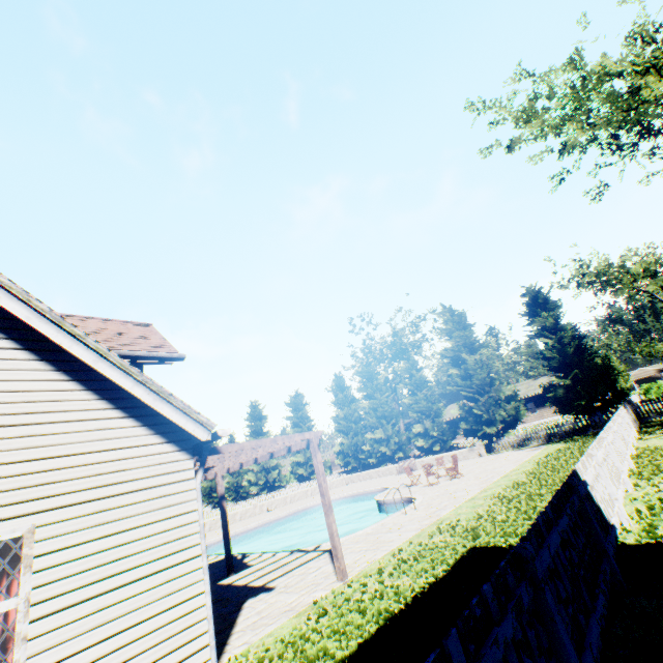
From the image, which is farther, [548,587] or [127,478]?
[127,478]

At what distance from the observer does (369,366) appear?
3781cm

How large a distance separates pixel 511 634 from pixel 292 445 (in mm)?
6915

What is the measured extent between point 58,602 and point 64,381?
2846 millimetres

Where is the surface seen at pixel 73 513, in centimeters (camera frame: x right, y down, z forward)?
(-352, 248, 452)

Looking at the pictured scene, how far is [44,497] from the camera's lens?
439 centimetres

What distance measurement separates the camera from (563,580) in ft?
10.9

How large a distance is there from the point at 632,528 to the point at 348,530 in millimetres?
21718

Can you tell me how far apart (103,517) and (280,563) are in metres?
7.06

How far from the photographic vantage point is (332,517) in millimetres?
7590

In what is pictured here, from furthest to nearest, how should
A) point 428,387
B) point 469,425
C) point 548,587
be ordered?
point 428,387
point 469,425
point 548,587

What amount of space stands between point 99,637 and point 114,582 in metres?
0.56

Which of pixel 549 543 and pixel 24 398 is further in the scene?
pixel 24 398

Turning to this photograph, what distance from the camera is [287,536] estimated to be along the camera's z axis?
2244 centimetres

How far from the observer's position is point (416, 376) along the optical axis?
32.8 metres

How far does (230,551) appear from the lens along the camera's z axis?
33.6ft

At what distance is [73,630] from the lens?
13.4 ft

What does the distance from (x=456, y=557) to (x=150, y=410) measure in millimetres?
6625

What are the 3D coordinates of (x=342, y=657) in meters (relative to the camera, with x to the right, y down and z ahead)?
(0.14, 4.14, 4.21)

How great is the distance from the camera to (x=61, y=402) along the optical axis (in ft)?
16.2

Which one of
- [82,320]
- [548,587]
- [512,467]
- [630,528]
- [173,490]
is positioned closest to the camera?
[548,587]

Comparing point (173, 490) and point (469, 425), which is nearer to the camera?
point (173, 490)

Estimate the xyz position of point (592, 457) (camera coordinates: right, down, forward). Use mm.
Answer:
(5274, 2548, 6711)
